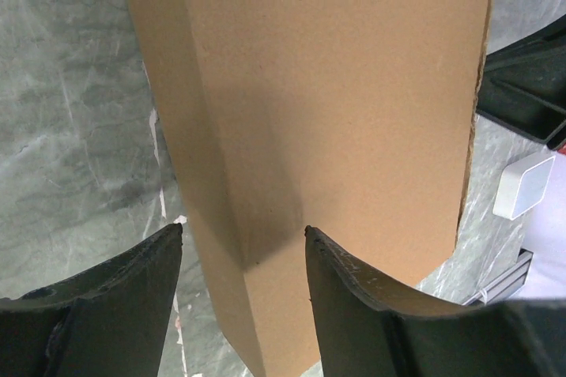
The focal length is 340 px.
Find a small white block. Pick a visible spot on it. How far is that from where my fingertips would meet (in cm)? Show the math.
Where the fingertips would meet: at (242, 232), depth: about 14.9 cm
Small white block: at (523, 186), depth: about 43.1 cm
Ahead = object depth - fingertip depth = 43.1 - 14.9 = 28.2 cm
Right of the fingertips: about 34.7 cm
Down from the fingertips: about -2.5 cm
Straight-line distance = sqrt(ahead^2 + right^2 + down^2) = sqrt(28.2^2 + 34.7^2 + (-2.5)^2) = 44.8 cm
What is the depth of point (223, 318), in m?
0.213
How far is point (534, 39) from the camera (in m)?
0.216
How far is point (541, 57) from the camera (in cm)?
20.6
